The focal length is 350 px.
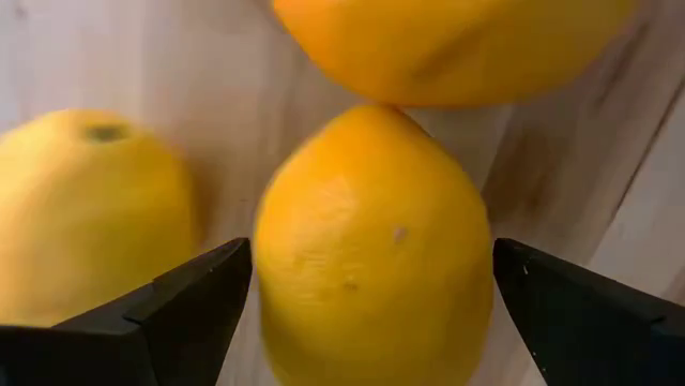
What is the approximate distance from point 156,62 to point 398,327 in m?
0.118

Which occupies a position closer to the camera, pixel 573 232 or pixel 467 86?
pixel 467 86

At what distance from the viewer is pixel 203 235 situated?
139 millimetres

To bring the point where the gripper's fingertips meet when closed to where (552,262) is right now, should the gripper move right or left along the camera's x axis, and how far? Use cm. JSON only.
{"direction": "right", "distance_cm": 4.2}

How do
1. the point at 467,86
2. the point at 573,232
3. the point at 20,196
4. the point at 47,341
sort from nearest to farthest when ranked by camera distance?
the point at 47,341 → the point at 467,86 → the point at 20,196 → the point at 573,232

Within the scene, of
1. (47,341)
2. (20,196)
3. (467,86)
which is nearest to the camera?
(47,341)

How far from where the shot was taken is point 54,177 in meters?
0.093

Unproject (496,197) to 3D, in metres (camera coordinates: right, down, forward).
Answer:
(0.049, 0.001, 0.113)

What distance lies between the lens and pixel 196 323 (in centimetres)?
7.4

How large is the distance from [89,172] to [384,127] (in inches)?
3.30

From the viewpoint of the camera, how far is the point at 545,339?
84 mm

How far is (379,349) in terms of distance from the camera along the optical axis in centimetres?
7.4

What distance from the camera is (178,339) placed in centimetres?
6.8

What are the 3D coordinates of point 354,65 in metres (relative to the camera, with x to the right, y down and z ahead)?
(0.002, -0.027, 0.071)

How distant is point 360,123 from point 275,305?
1.82 inches

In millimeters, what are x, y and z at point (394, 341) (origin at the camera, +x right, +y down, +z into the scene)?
(11, 31, 74)

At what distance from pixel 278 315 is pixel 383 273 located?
1.06 inches

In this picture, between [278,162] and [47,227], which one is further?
[278,162]

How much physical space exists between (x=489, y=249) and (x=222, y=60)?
0.102 meters

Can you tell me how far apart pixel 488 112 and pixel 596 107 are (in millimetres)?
30

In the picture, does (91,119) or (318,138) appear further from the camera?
(91,119)

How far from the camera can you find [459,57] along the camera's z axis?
0.064m

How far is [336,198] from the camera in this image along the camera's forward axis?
0.073m

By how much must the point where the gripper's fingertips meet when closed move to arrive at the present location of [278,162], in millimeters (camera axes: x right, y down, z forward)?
(-33, -31, 14)

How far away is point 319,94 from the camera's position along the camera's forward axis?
114mm

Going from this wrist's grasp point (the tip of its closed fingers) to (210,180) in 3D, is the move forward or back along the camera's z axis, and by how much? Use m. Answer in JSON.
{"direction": "forward", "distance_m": 0.021}

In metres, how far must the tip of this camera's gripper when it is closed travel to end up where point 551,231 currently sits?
0.058
